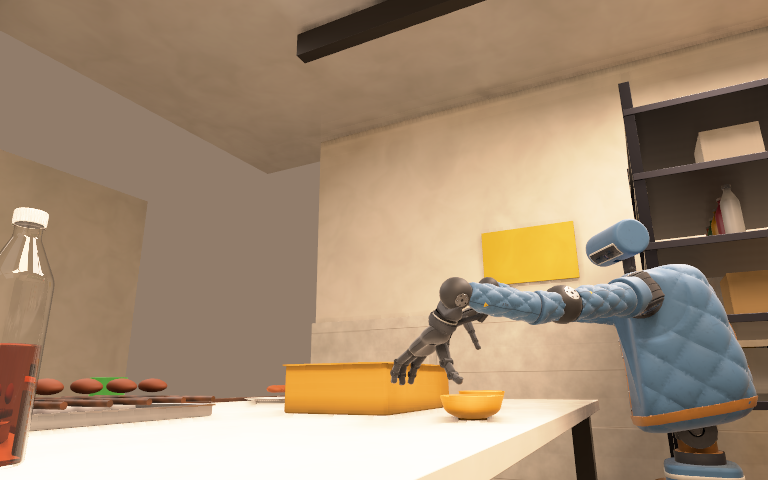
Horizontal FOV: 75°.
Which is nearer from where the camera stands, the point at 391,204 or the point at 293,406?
the point at 293,406

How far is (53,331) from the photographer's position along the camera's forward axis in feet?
17.78

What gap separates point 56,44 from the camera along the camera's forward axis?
3564 millimetres

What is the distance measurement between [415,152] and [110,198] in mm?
4098

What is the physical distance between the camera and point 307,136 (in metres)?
4.93

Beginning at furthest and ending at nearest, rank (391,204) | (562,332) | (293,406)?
(391,204) → (562,332) → (293,406)

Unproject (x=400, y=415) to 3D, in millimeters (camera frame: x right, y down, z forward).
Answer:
(41, 437, 1241)

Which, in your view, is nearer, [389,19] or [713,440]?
[713,440]

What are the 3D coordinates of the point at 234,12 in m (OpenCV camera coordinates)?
(-0.982, -1.494, 3.271)

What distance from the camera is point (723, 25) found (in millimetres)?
3434

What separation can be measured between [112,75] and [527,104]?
3339 millimetres

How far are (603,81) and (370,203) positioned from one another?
2165 millimetres

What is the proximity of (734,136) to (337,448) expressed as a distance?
2.30 m

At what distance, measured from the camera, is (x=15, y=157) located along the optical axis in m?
5.31

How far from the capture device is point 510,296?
1099 mm

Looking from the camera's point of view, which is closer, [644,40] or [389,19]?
[389,19]

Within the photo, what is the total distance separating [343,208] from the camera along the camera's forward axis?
4.73 meters

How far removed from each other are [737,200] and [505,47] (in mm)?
2080

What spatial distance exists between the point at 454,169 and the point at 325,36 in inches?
62.29

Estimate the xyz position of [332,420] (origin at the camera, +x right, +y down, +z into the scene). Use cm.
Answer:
(-11.4, 39.9, 110.2)

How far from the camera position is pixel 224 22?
336.1 cm

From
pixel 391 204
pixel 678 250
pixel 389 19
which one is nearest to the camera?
pixel 678 250

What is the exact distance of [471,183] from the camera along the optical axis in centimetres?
418.3
